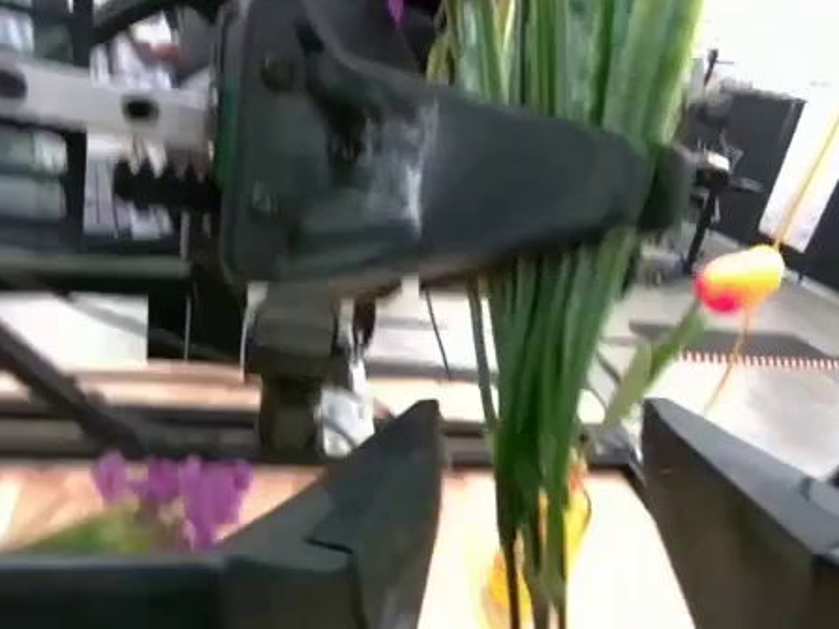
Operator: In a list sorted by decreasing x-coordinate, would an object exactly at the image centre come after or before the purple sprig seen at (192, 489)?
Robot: before
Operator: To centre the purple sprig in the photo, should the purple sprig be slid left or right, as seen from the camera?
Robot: right
